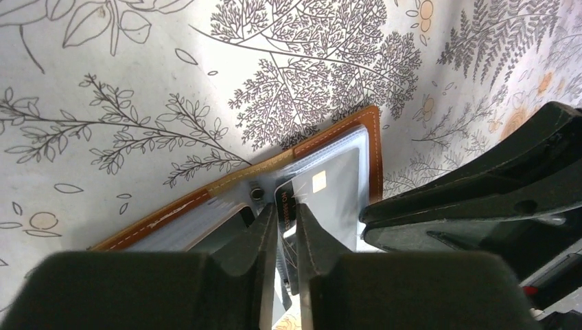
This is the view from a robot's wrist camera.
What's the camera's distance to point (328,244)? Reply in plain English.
In this image, the depth of point (328,244) is roughly 9.0 cm.
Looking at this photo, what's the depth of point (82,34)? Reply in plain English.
The camera sees point (82,34) at a depth of 8.9 cm.
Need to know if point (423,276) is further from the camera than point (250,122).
No.
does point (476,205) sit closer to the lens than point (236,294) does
No.
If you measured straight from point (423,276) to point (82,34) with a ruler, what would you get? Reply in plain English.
From point (423,276) to point (82,34) it is 11.0 cm.
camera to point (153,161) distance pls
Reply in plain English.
Along the camera's viewing axis, point (153,161) is 11.5 cm out.
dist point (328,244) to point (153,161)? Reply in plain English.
The distance from point (328,244) to point (153,161) is 7.5 cm.
